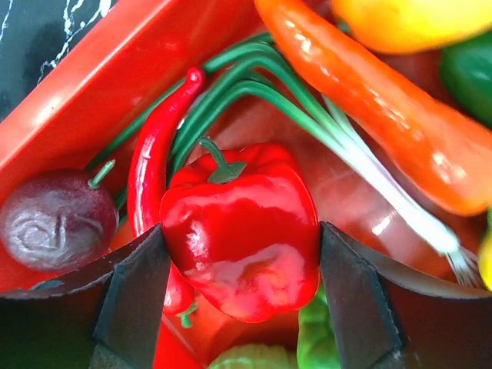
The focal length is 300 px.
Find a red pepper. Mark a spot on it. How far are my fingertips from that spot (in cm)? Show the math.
Where the fingertips would meet: at (245, 227), depth ≈ 14.9 cm
Red pepper: at (240, 222), depth ≈ 12.1 cm
Forward = object depth - fingertip depth = 12.1 - 14.9 = -2.8 cm
Right of the fingertips ≈ -0.2 cm
Down from the fingertips ≈ -0.5 cm
Straight-line distance = sqrt(forward^2 + right^2 + down^2) = sqrt((-2.8)^2 + (-0.2)^2 + (-0.5)^2) = 2.9 cm
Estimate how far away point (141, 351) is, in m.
0.10
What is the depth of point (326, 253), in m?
0.13
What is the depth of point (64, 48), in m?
0.20
